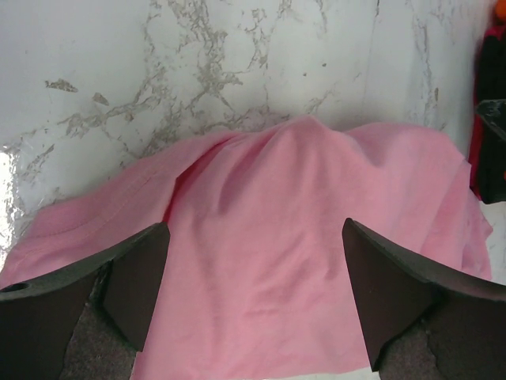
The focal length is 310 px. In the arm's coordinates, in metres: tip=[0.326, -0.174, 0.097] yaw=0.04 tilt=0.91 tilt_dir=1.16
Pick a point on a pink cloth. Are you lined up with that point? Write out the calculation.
Pink cloth: pixel (255, 304)
Spot straight below the gripper: (217, 216)
Offset right in the image ≈ 0.036 m
Offset up in the image ≈ -0.072 m
Image right, in the arm's axes = (cos(yaw), sin(yaw)) = (cos(0.04), sin(0.04)) = (0.999, 0.040)
Image up, in the arm's axes = (-sin(yaw), cos(yaw)) = (-0.040, 0.999)
Move = offset right · image right + offset up · image up = 0.036 · (0.999, 0.040) + (-0.072) · (-0.040, 0.999) = (0.039, -0.070) m
Goal = tip + move = (0.326, -0.174) + (0.039, -0.070) = (0.365, -0.244) m
Length of the move = √(0.039² + (-0.070)²) = 0.080 m
Lined up (within 0.02 m)? 0.080 ≥ 0.02, so no
